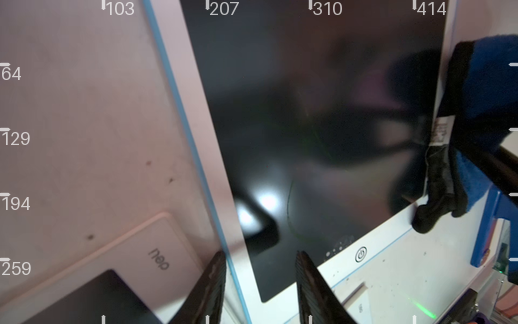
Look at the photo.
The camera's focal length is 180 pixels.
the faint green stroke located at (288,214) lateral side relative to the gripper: Right
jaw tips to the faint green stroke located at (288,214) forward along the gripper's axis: 1.7 cm
